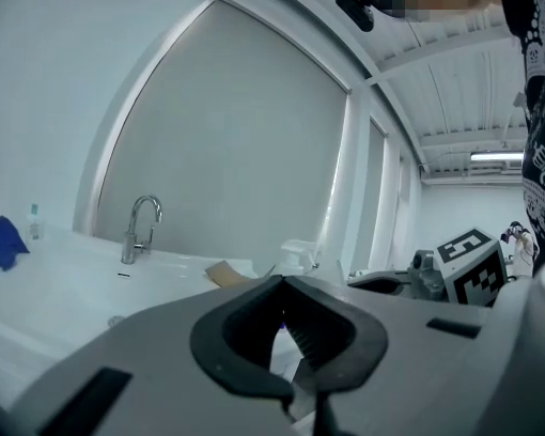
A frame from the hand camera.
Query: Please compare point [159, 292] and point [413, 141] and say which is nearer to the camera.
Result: point [159, 292]
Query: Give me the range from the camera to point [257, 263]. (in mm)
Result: 1054mm
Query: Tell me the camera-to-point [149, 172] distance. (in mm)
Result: 655mm
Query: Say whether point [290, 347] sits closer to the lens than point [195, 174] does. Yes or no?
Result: yes
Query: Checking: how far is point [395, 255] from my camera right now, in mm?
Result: 2376mm
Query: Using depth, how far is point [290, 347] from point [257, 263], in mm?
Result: 753mm
